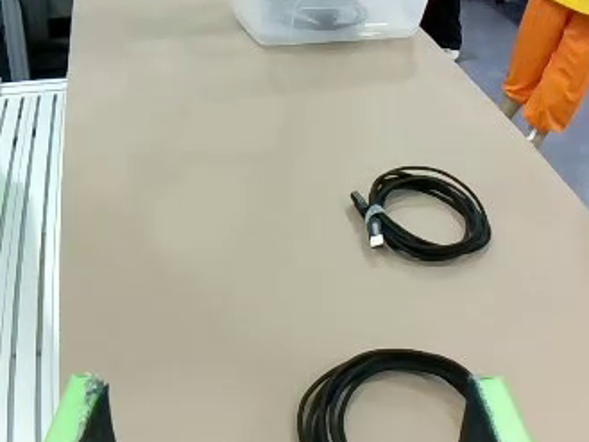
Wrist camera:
> Give the depth of the point at (217, 203) relative to the camera. [m] A rough figure will do.
0.67 metres
> please estimate depth for the point at (54, 8)
[m] A rough figure will do.
2.61 metres
> Find the real distance, not the image one, between the point at (237, 136) and the point at (217, 203). [m] A rough figure will do.
0.13 metres
> Distance from the point at (378, 158) to the point at (54, 8)? [m] A rough figure will do.
2.34 metres
> does the point at (237, 136) sit closer to the lens than the point at (29, 54) does
Answer yes or no.
yes
> If I'm looking through this camera, how far away is the point at (564, 47)? [m] A rough figure will do.
1.93 metres
